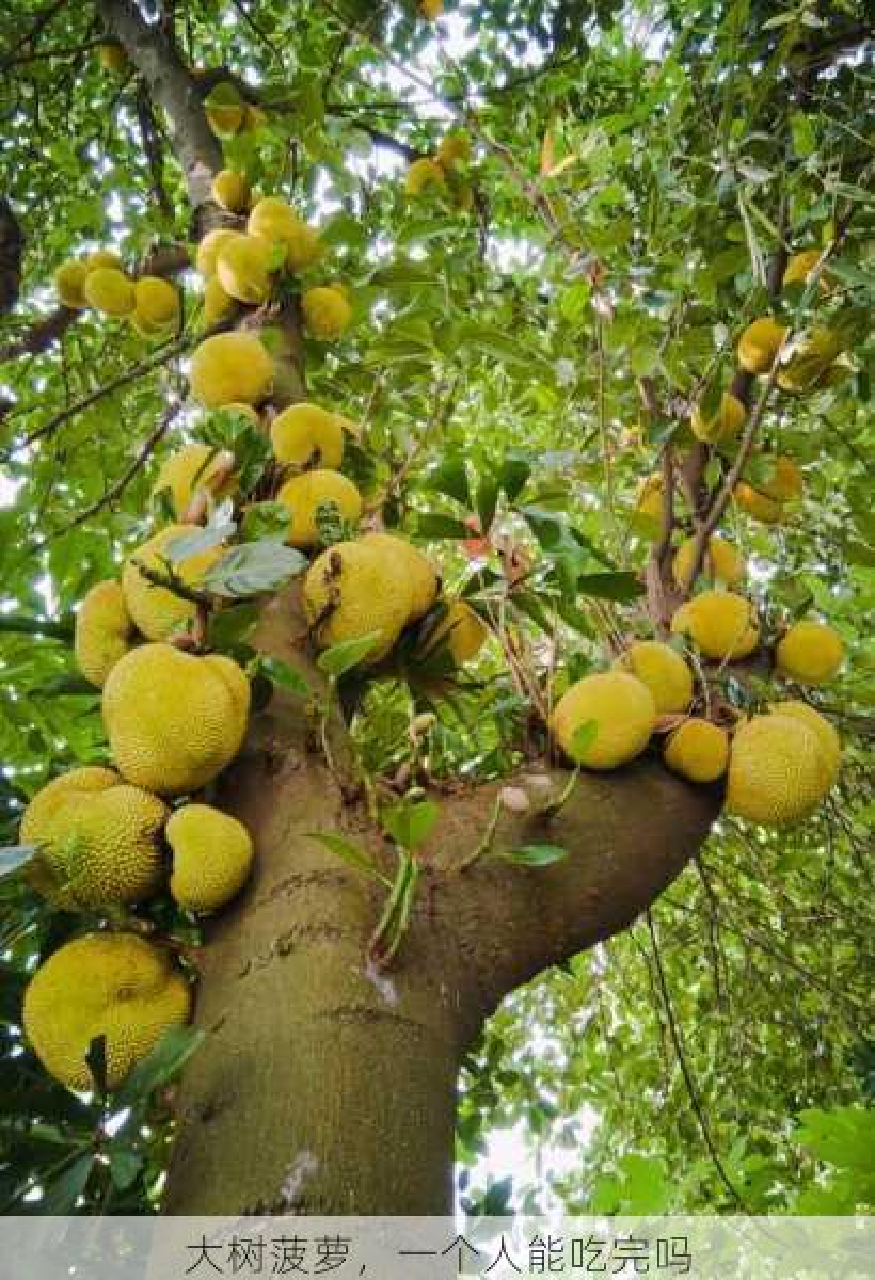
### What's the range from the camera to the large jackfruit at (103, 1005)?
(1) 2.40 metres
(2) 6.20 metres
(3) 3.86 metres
(1)

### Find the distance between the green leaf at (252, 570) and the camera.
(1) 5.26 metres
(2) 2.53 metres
(2)

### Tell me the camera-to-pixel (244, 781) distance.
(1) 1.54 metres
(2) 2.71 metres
(2)

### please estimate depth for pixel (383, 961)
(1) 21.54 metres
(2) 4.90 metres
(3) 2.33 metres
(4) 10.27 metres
(3)

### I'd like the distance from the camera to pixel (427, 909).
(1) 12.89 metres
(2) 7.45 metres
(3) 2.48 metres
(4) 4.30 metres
(3)

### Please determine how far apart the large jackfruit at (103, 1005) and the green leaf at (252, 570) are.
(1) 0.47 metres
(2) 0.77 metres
(2)

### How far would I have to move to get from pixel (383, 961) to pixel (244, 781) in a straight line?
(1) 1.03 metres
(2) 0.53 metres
(2)

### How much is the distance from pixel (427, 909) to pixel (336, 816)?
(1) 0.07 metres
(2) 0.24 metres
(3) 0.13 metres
(2)

